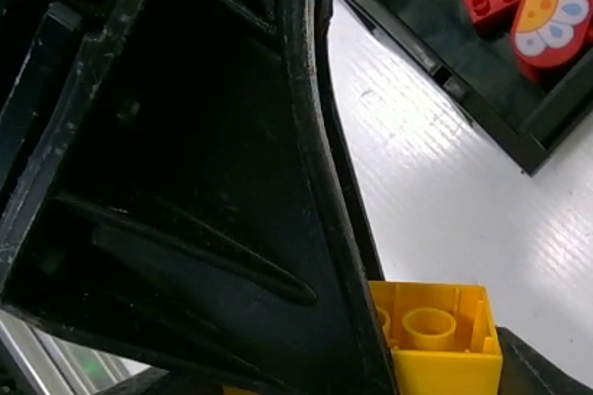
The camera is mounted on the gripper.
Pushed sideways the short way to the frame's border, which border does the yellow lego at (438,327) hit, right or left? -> right
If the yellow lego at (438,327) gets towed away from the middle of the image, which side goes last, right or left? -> left
